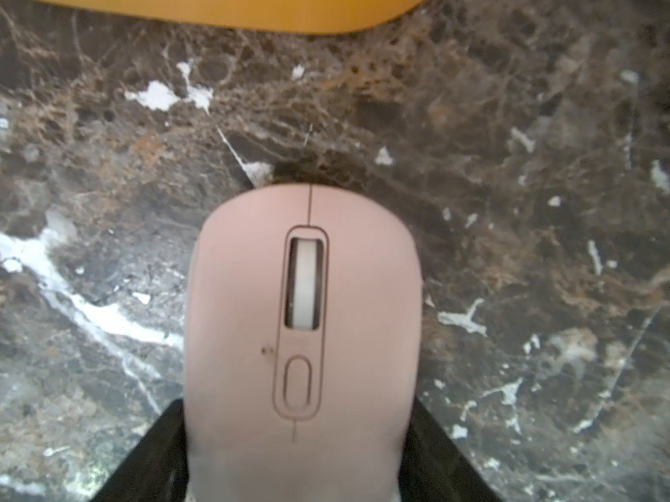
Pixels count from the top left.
Question: What move in the plane perpendicular to the gripper's axis makes the tool tip face the pink mouse at <300, 319> head-on?
Answer: Right by 0.1cm; up by 3.5cm

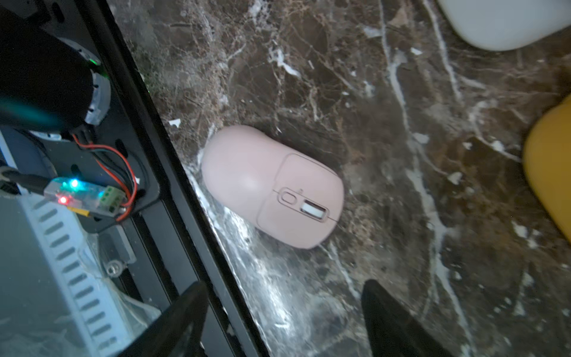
Question: What move in the plane perpendicular to the gripper's axis makes the tool tip face the black rail at <173, 185> head-on?
Answer: Left by 9.1cm; up by 1.0cm

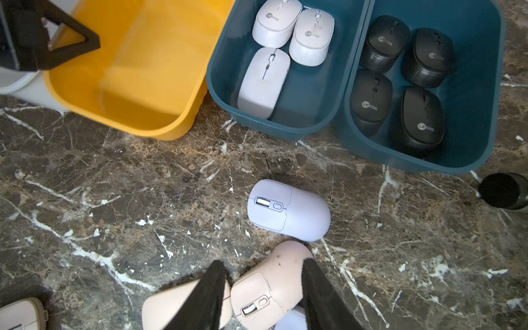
Question: What move in the plane perpendicular to the gripper's axis makes the tool tip face the pink mouse at <271, 285> head-on?
Answer: Right by 0.9cm; down by 11.6cm

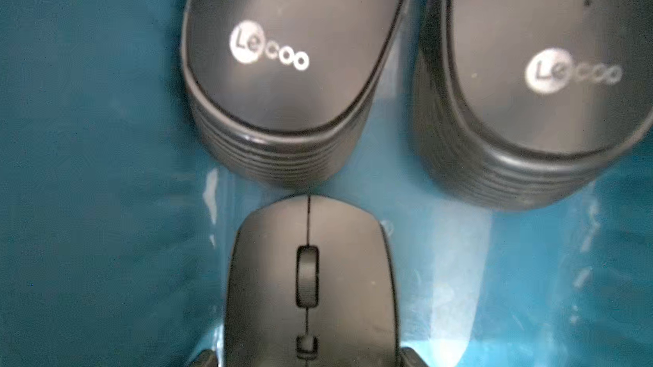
Question: What move in the plane perpendicular to the gripper's axis makes the tool tip face the matte black oval mouse at <308, 316> head-on?
Answer: Right by 0.0cm; up by 2.7cm

